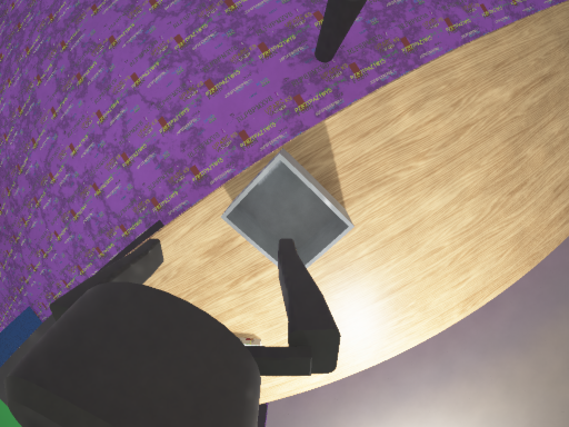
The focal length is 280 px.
Please tell me the depth of pixel (228, 35) as seen from the camera. Answer in inches. Roughly is fine. Just the number.
Answer: 43
Need depth of the bin at (288, 211) from the camera. Answer in inches. Roughly is fine. Just the number.
Answer: 20
For the log: distance between the bin at (288, 211) and pixel (480, 220) in inches? Roughly is fine. Just the number.
Answer: 17
Given pixel (318, 206) and pixel (376, 43), return the one farther from the camera.
Answer: pixel (376, 43)
Pick the nearer of pixel (152, 185) and pixel (143, 80).
Answer: pixel (143, 80)
